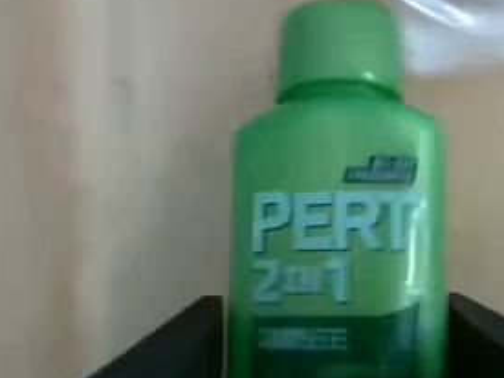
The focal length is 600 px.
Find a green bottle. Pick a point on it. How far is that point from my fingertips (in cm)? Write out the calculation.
Where the fingertips would meet: at (343, 327), depth: about 10.9 cm
Green bottle: at (338, 274), depth: about 8.5 cm
Ahead = object depth - fingertip depth = 8.5 - 10.9 = -2.4 cm
Right of the fingertips: about -0.3 cm
Down from the fingertips: about -1.2 cm
Total distance = sqrt(ahead^2 + right^2 + down^2) = sqrt((-2.4)^2 + (-0.3)^2 + (-1.2)^2) = 2.7 cm
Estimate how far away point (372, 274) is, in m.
0.085
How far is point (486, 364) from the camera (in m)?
0.085
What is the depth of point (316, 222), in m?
0.087
